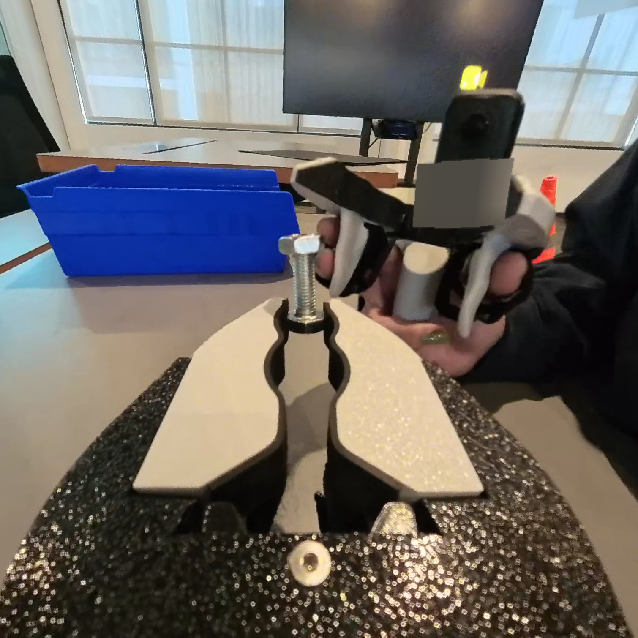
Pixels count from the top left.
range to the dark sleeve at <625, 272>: 245 mm
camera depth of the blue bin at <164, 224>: 384 mm
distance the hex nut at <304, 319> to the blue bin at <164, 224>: 332 mm
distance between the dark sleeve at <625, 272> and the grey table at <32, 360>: 443 mm
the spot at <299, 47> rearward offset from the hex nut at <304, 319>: 2202 mm
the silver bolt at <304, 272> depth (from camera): 116 mm
